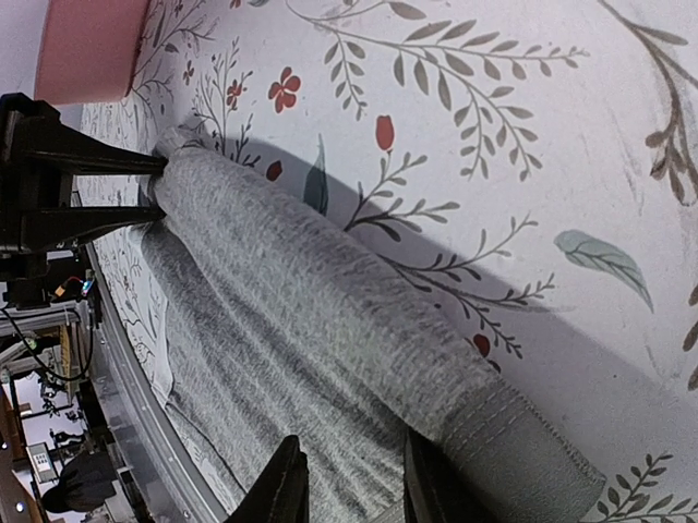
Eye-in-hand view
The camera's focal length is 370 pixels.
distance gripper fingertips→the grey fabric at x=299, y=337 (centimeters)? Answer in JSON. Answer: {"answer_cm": 4.1}
